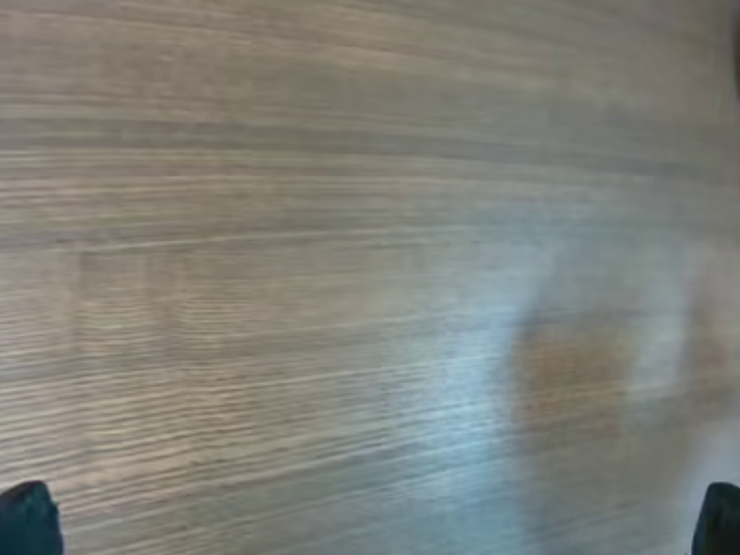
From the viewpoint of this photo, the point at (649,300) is 16.7 inches away.
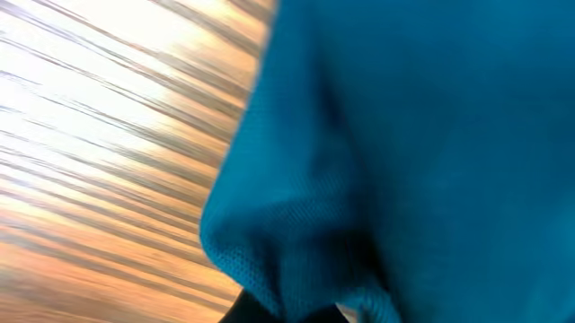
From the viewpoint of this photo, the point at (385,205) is 3.6 inches away.
